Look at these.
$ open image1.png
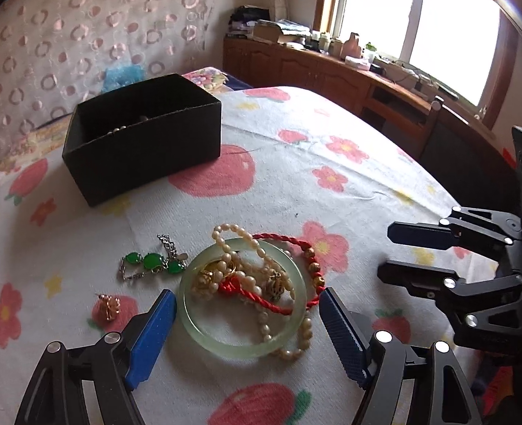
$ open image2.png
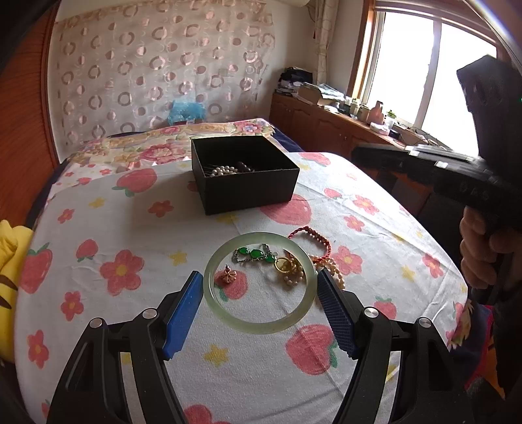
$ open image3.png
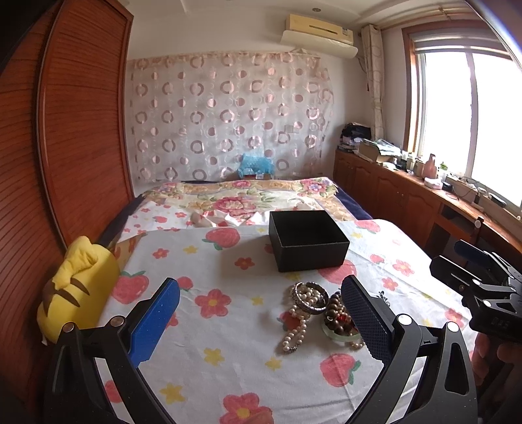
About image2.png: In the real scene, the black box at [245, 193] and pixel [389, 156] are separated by 173 mm, point to point.
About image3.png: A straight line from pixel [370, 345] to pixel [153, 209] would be 1172 mm long.
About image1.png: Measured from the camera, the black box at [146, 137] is 142 mm away.
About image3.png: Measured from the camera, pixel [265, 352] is 212 mm away.
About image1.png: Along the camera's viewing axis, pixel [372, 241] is 162 mm out.
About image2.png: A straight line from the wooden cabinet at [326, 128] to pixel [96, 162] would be 1687 mm long.
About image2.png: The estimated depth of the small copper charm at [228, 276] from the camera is 187 mm.
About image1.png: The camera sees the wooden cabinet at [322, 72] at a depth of 1184 mm.
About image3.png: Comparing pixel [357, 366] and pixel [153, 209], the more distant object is pixel [153, 209].
